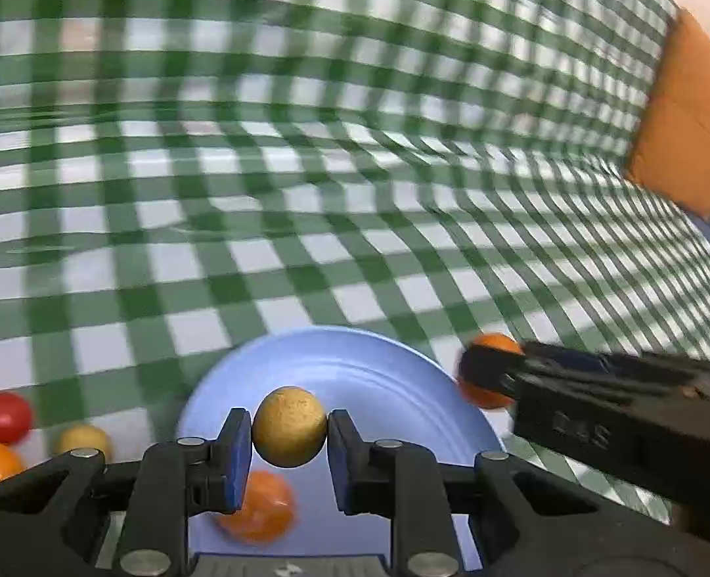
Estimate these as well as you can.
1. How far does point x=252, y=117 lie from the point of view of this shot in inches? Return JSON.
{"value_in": 19.3}
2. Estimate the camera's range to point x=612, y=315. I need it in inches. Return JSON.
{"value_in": 20.4}
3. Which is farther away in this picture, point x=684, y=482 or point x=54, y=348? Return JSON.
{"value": "point x=54, y=348"}
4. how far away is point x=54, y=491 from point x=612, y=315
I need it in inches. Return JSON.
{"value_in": 22.6}
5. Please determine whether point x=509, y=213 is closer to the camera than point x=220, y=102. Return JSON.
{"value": false}
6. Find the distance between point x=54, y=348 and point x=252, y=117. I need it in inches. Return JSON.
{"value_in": 13.2}
